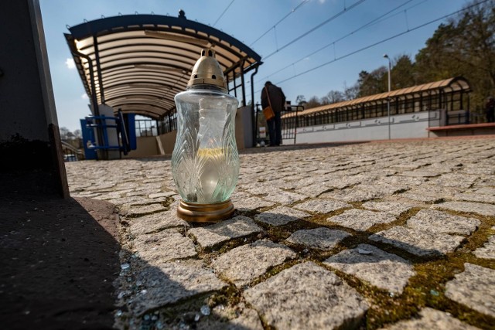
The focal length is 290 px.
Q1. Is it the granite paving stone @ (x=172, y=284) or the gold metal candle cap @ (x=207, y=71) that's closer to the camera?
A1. the granite paving stone

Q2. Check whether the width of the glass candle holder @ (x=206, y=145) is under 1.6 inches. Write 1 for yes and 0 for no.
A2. 0

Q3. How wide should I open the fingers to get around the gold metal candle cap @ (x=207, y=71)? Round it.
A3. ~5 centimeters

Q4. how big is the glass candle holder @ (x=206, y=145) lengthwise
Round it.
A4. ~25 centimeters

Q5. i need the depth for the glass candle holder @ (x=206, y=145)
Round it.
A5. ~42 centimeters

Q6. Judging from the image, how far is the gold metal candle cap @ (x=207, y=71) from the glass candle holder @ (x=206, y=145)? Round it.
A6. ~11 centimeters

